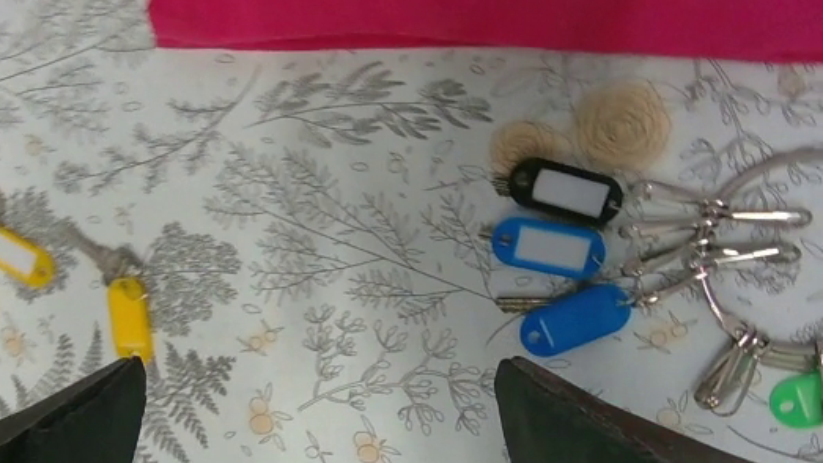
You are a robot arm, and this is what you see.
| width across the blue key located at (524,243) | 22 mm |
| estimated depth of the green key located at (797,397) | 260 mm |
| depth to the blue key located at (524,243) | 275 mm |
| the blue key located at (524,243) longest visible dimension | 50 mm |
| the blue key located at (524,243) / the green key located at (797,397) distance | 132 mm |
